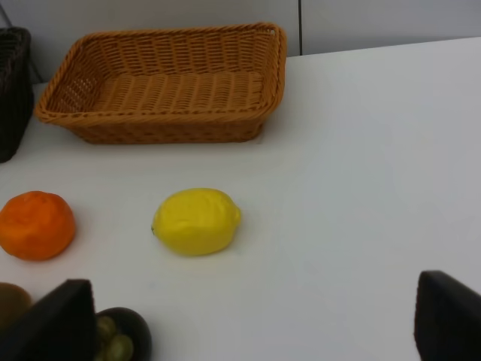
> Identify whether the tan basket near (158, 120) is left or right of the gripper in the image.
Hmm, left.
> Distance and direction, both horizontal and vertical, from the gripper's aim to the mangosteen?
Slide 9.5 centimetres to the left and 16.9 centimetres down.
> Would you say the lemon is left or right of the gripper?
Left!
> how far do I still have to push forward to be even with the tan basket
About 38.9 centimetres, forward only.
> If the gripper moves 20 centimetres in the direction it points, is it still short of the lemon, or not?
yes
